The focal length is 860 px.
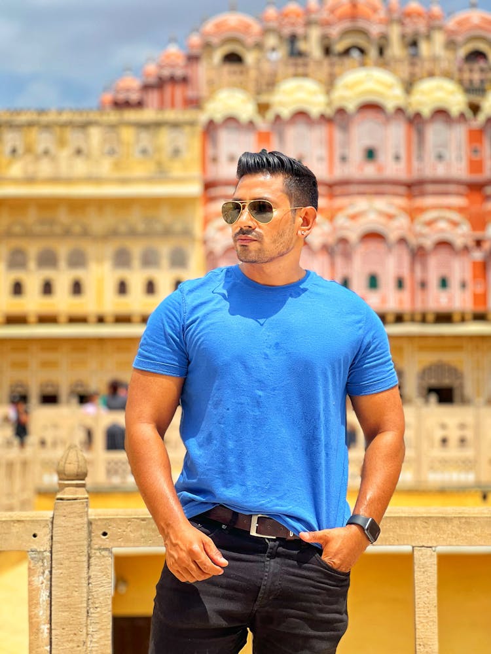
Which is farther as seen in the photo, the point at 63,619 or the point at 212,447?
the point at 63,619

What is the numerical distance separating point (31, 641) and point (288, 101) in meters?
19.9

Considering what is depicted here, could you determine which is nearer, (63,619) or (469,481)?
(63,619)

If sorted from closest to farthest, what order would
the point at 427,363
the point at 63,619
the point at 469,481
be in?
the point at 63,619
the point at 469,481
the point at 427,363

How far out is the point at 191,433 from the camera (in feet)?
7.88

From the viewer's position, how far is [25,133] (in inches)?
854

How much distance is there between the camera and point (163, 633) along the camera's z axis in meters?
2.33

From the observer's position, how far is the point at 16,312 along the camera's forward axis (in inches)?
831

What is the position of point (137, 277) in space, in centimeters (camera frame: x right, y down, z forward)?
(-267, -122, 2138)

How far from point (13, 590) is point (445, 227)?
15.2 m

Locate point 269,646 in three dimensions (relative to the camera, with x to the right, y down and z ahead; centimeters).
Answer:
(7, 87, 235)

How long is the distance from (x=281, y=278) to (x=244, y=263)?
0.11 m

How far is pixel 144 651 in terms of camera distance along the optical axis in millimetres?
7398

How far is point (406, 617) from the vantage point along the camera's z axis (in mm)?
5914

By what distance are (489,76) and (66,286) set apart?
41.0ft

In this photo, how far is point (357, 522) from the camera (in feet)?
7.72

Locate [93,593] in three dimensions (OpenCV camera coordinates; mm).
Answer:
(-535, 938, 3035)

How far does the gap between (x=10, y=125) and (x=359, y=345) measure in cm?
2090

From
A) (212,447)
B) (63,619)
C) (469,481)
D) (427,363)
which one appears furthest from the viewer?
(427,363)

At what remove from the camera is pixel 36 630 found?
3008 mm

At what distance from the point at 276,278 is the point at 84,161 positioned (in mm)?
19942

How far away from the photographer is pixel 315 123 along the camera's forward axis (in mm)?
21688
